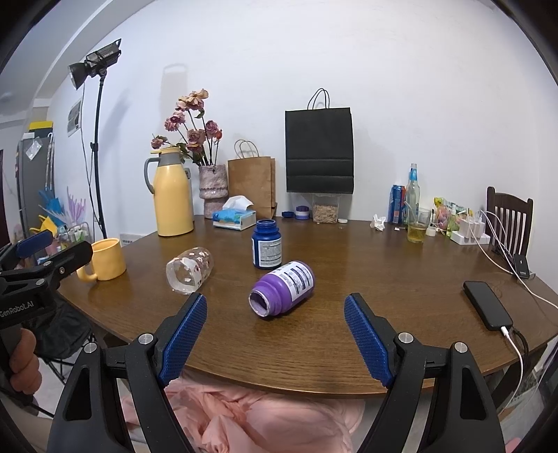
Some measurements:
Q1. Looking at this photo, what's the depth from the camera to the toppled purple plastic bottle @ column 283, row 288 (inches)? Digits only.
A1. 11.5

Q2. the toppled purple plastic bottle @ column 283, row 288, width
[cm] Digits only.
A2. 6.2

